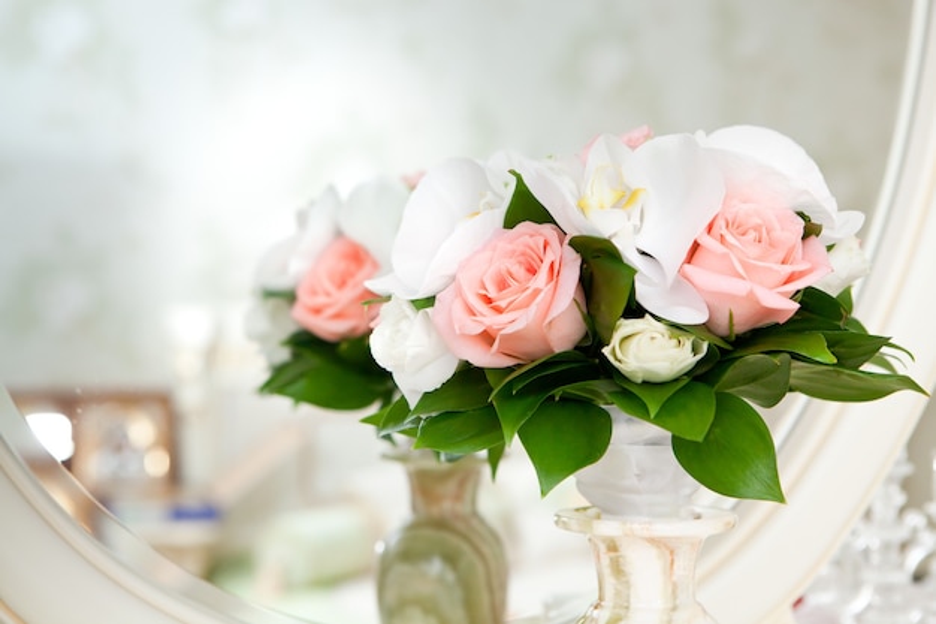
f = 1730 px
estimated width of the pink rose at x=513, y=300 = 67 millimeters
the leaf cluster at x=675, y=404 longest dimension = 230 millimeters
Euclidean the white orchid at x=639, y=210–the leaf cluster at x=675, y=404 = 84 millimeters
